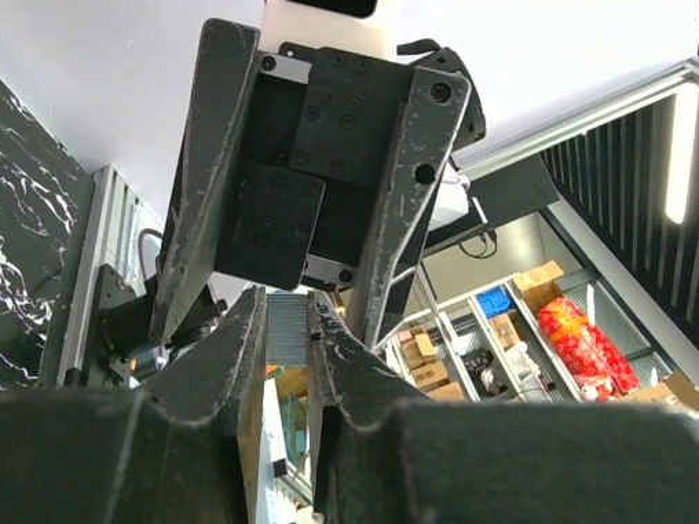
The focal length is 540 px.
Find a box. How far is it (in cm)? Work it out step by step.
Position in the image: (537, 288)
Edge pixels: (534, 269), (549, 300)
Size in the image = √((549 − 534)² + (300 − 269)²) = 34 px
Real size ≈ 25.4 cm
Distance = focal length × real size ÷ size in the image = 540 × 25.4 ÷ 34 = 403.4 cm
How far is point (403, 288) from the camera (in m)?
0.226
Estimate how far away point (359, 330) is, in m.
0.162
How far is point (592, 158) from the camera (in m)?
4.121
